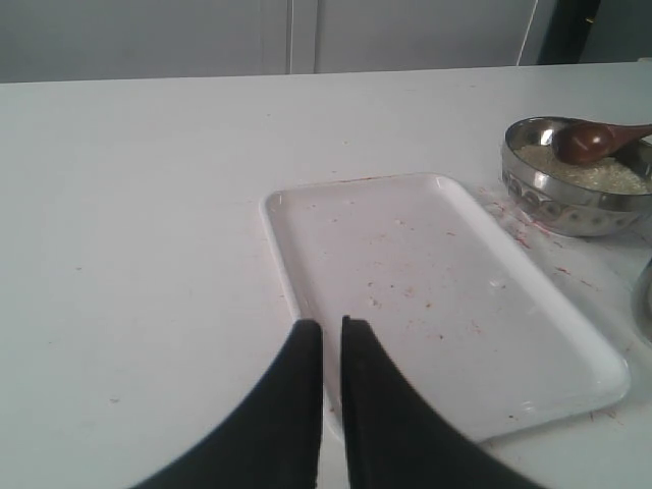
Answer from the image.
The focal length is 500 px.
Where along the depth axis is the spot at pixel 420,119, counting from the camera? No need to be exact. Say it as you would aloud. Sixty-nine centimetres.
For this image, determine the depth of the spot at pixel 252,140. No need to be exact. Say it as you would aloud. Sixty-one centimetres.
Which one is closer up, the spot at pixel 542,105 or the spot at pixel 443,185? The spot at pixel 443,185.
